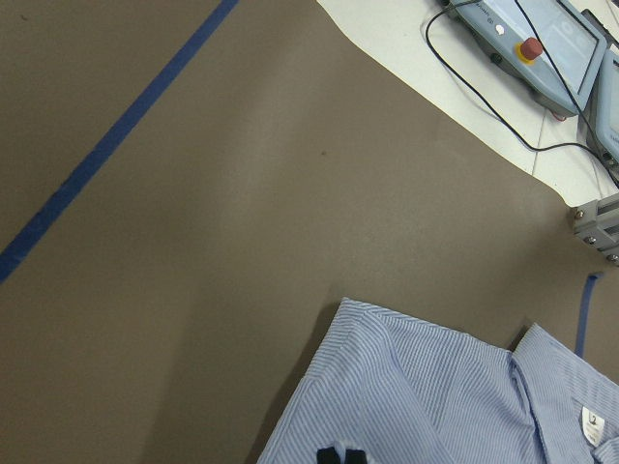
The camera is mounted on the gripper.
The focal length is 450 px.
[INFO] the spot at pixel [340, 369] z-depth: 28.1 centimeters
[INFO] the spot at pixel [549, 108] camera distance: 66.5 centimeters
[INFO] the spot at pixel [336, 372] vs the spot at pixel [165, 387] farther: the spot at pixel [336, 372]
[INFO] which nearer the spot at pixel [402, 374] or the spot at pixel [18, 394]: the spot at pixel [18, 394]
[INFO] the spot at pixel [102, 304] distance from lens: 24.3 centimeters
